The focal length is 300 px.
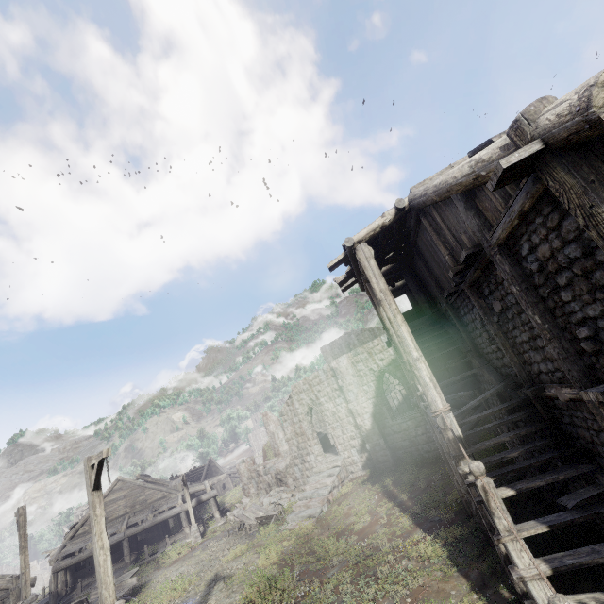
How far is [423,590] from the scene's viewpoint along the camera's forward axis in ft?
25.8

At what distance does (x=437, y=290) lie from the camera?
10.5m

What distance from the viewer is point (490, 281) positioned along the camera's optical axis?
22.1 ft

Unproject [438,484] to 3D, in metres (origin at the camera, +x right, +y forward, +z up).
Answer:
(6.49, 14.38, -8.69)

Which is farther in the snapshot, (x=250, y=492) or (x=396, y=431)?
(x=250, y=492)

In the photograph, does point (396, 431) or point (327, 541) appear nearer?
point (327, 541)

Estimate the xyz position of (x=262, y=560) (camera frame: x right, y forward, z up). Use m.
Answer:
(-1.74, 13.41, -11.46)

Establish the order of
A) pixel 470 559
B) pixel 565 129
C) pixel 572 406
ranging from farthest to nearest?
pixel 470 559 > pixel 572 406 > pixel 565 129

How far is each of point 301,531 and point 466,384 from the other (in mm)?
11918

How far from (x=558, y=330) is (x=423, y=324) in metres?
7.53

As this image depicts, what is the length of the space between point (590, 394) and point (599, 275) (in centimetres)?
162

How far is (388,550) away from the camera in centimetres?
1036

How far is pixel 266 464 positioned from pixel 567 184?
102ft

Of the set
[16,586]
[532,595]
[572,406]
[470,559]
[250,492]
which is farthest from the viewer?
[250,492]

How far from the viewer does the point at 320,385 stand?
22391 mm

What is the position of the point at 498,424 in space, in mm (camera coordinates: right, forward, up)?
(4663, 7156, -2896)

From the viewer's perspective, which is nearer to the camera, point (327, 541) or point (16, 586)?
point (327, 541)

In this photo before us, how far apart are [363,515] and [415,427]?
5.61 m

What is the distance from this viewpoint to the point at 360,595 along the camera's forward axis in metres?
8.70

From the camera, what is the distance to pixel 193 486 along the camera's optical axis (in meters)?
31.4

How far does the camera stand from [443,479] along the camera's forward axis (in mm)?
14562

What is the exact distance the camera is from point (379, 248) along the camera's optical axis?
35.8ft

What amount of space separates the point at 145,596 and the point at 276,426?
1707 centimetres
